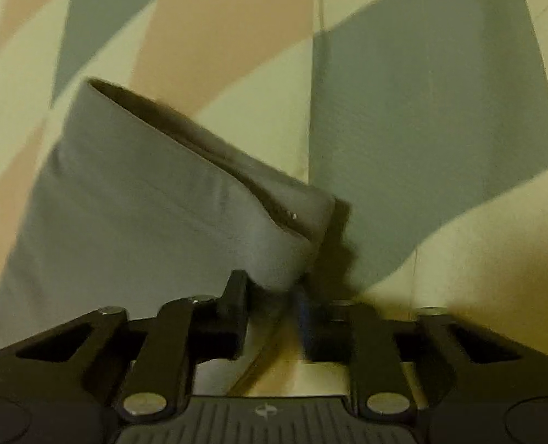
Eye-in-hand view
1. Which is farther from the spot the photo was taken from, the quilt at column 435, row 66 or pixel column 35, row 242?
pixel column 35, row 242
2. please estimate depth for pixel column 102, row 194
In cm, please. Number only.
18.2
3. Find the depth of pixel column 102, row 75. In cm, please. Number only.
27.5
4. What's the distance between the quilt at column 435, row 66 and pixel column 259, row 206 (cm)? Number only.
10.4
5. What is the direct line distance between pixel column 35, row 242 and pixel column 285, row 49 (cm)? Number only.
17.2
